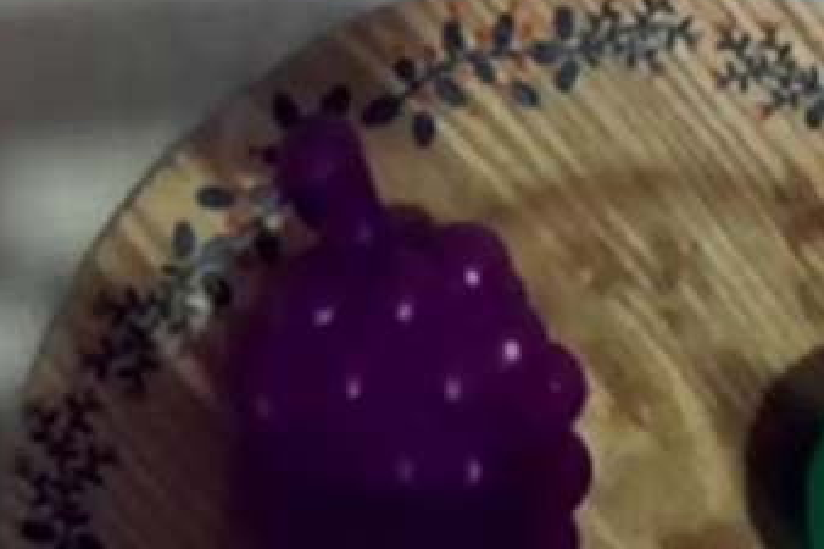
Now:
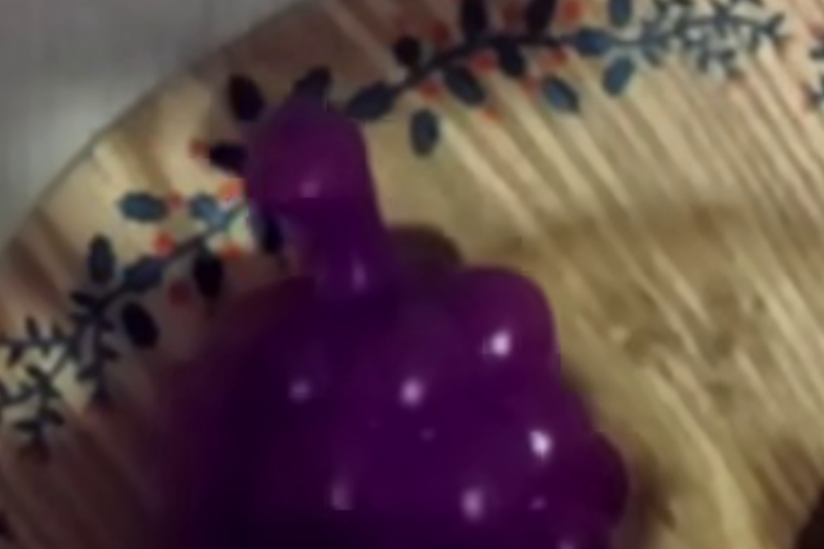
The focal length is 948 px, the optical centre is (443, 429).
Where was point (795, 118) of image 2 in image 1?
[709, 97]
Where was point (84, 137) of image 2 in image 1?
[161, 148]
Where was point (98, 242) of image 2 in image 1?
[181, 226]
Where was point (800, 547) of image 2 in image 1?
[752, 441]
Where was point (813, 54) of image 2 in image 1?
[718, 46]
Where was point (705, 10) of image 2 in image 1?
[629, 20]
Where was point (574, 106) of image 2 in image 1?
[534, 101]
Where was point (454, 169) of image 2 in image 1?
[449, 156]
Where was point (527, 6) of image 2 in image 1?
[493, 28]
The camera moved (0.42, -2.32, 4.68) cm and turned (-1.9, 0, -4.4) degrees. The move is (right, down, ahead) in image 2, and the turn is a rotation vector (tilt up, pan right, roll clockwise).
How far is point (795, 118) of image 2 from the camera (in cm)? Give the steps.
In image 1: (709, 97)
Lens distortion: too large to triangulate
Estimated depth ≈ 16.1 cm
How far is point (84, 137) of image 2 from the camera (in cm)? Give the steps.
In image 1: (161, 148)
Lens distortion: too large to triangulate
Estimated depth ≈ 15.0 cm
